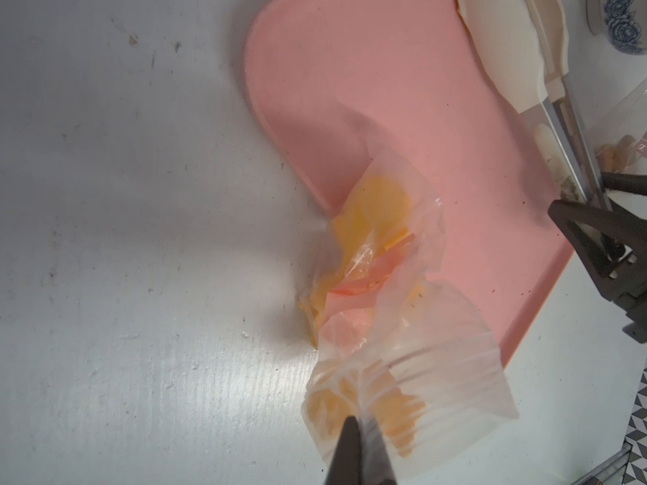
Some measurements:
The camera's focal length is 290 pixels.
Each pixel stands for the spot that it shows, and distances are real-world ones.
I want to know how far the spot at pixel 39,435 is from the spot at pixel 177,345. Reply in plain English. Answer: Straight-line distance, the spot at pixel 39,435 to the spot at pixel 177,345: 0.058 m.
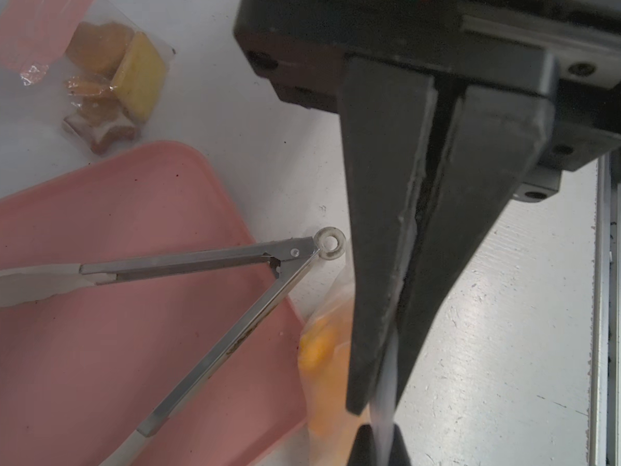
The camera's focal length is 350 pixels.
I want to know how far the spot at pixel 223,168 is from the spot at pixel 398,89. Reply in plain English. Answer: Straight-line distance, the spot at pixel 223,168 to the spot at pixel 398,89: 0.233 m.
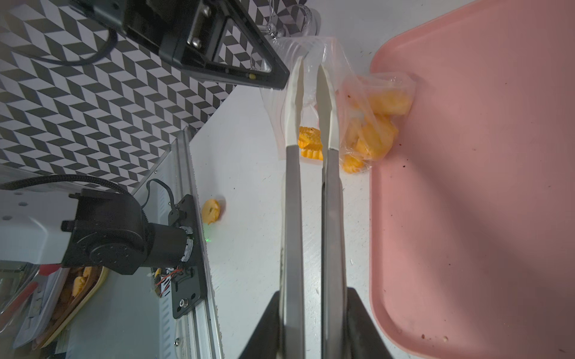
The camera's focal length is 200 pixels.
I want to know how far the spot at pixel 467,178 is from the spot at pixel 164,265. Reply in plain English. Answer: Straight-line distance, the spot at pixel 467,178 to the spot at pixel 164,265: 0.401 m.
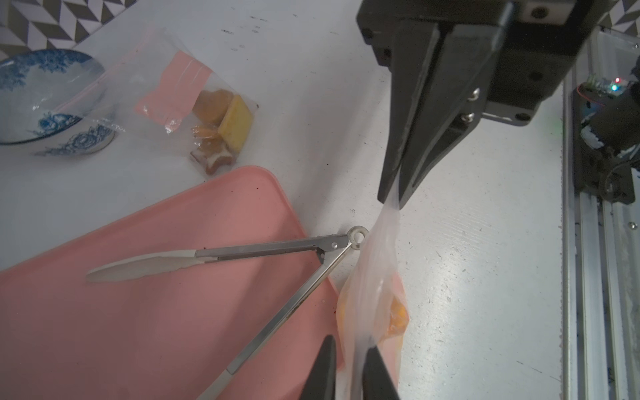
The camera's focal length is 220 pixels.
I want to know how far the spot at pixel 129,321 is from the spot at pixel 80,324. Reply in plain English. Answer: Straight-line distance, the spot at pixel 129,321 to the spot at pixel 80,324: 0.039 m.
